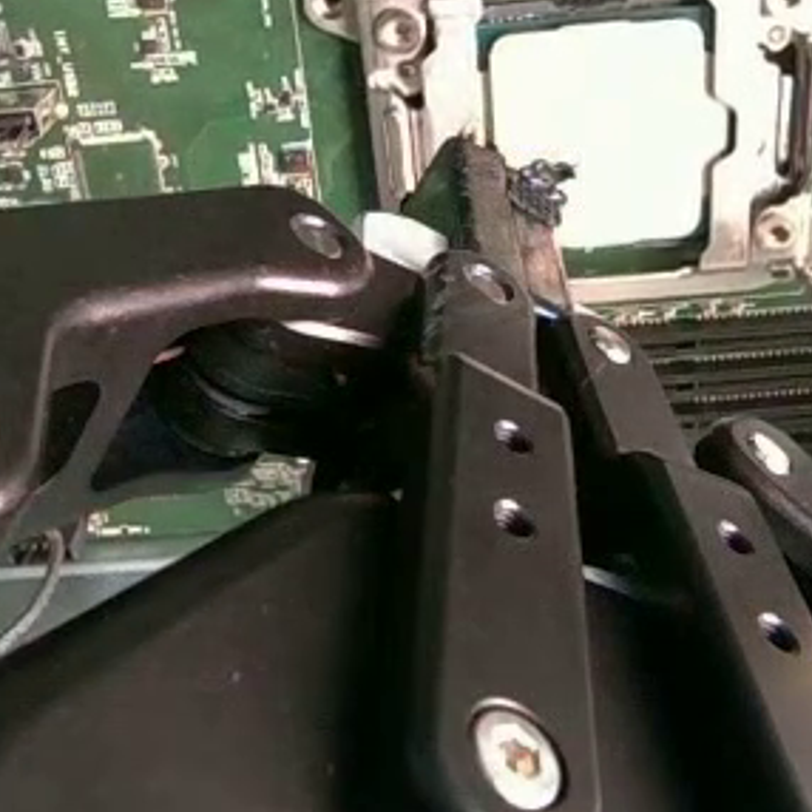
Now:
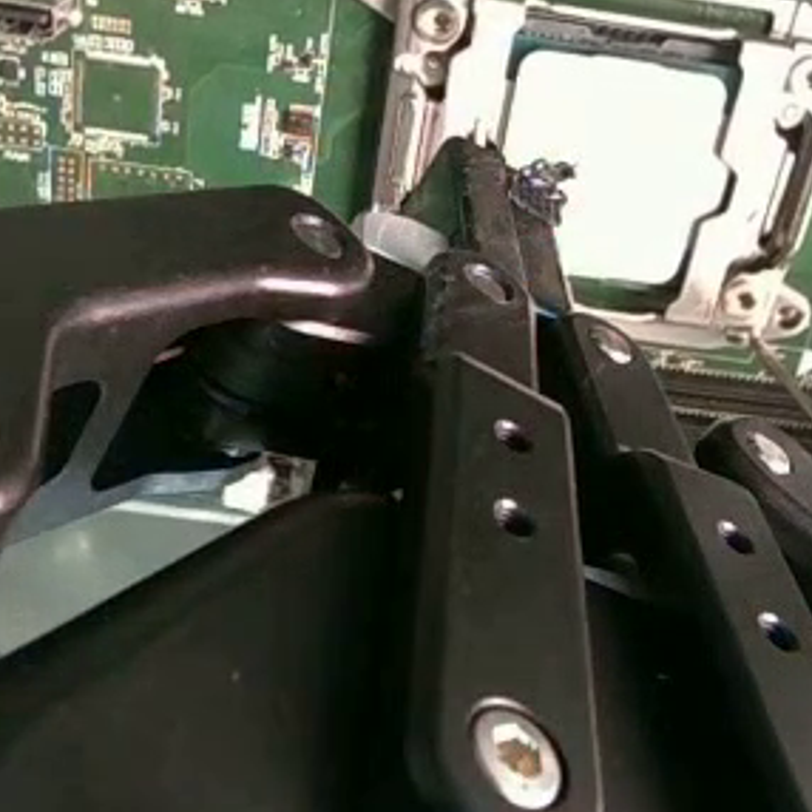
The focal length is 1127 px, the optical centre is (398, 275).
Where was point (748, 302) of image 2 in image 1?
[782, 234]
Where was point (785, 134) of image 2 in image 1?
[775, 58]
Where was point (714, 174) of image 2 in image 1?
[712, 115]
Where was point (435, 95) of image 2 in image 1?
[415, 103]
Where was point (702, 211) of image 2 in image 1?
[710, 154]
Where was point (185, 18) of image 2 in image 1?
[163, 86]
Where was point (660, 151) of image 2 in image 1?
[651, 105]
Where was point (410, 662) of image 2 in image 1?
on the gripper
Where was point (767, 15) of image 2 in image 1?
out of view
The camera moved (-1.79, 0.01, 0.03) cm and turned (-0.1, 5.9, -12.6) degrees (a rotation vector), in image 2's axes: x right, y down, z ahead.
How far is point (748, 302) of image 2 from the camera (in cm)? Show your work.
Same point in image 1: (782, 234)
Lens distortion: small
Corrected for the turn = (782, 234) rotated by (0.1, -5.9, 12.6) degrees = (657, 303)
Shift in x = 657 - 748 = -91 px
Pixels from centre = 657 - 398 = 259 px
Depth = (focal length * move right - pixels from centre * move ahead) / shift = (1127 * (-1.79) - 259 * 0.03) / (-91) = (-2017.33 - 7.77) / (-91) = -2025.1 / (-91) = 22.3 cm
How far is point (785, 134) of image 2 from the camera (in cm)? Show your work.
Same point in image 1: (775, 58)
Lens distortion: small
Corrected for the turn = (775, 58) rotated by (0.1, -5.9, 12.6) degrees = (688, 135)
Shift in x = 688 - 785 = -97 px
Pixels from centre = 688 - 398 = 290 px
Depth = (focal length * move right - pixels from centre * move ahead) / shift = (1127 * (-1.79) - 290 * 0.03) / (-97) = (-2017.33 - 8.7) / (-97) = -2026.03 / (-97) = 20.9 cm
